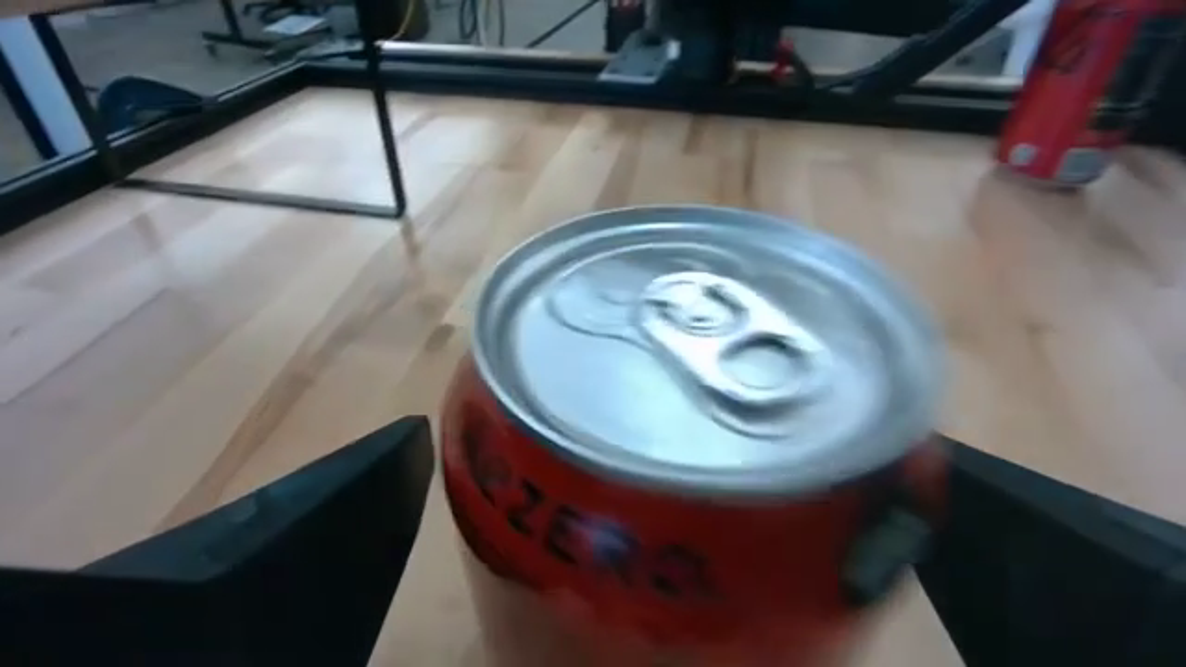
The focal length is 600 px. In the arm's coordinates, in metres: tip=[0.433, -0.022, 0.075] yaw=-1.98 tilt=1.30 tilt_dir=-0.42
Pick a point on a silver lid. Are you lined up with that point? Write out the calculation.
Silver lid: at (706, 351)
Where the gripper would land if lowered straight down: (653, 444)
Offset right in the picture ≈ 0.000 m
Offset up in the picture ≈ -0.024 m (as if seen from straight overhead; perspective puts the point's pixel above the landing spot)
Picture right, in the arm's axes = (cos(yaw), sin(yaw)) = (cos(-1.98), sin(-1.98)) = (-0.398, -0.917)
Picture up, in the arm's axes = (-sin(yaw), cos(yaw)) = (0.917, -0.398)
Move = offset right · picture right + offset up · picture up = 0.000 · (-0.398, -0.917) + (-0.024) · (0.917, -0.398) = (-0.022, 0.010) m
Target = tip + move = (0.433, -0.022) + (-0.022, 0.010) = (0.411, -0.012) m
Distance to move = √((-0.022)² + 0.010²) = 0.024 m
Lined up (within 0.02 m)? 0.024 ≥ 0.02, so no
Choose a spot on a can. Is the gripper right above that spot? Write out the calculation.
Can: at (1114, 37)
Where the gripper would land if lowered straight down: (653, 444)
Offset right in the picture ≈ 0.280 m
Offset up in the picture ≈ 0.292 m
Picture right, in the arm's axes = (cos(yaw), sin(yaw)) = (cos(-1.98), sin(-1.98)) = (-0.398, -0.917)
Picture up, in the arm's axes = (-sin(yaw), cos(yaw)) = (0.917, -0.398)
Move = offset right · picture right + offset up · picture up = 0.280 · (-0.398, -0.917) + 0.292 · (0.917, -0.398) = (0.156, -0.373) m
Target = tip + move = (0.433, -0.022) + (0.156, -0.373) = (0.589, -0.395) m
Distance to move = √(0.156² + (-0.373)²) = 0.404 m
Lined up (within 0.02 m)? 0.404 ≥ 0.02, so no
